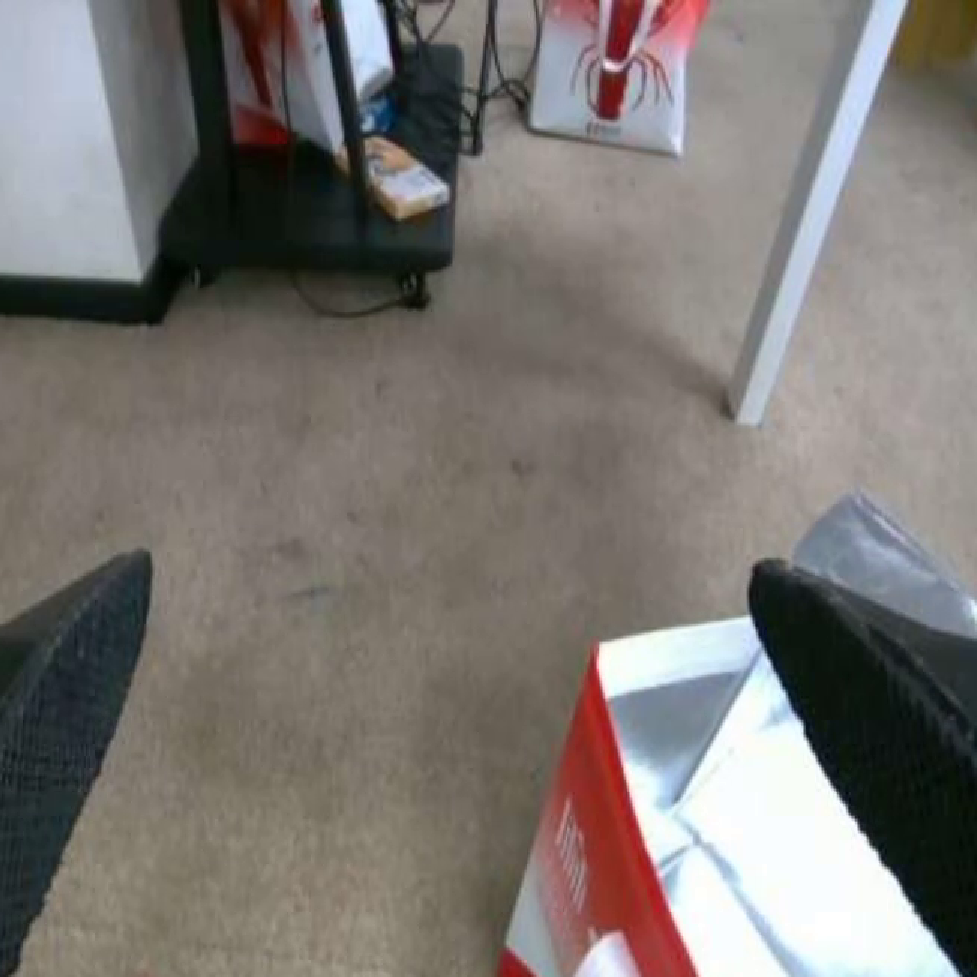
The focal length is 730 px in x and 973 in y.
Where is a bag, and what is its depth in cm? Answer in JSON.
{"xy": [610, 54], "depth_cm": 130.8}
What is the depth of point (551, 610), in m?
0.74
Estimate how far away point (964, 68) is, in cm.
168.6
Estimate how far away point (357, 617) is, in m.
0.73
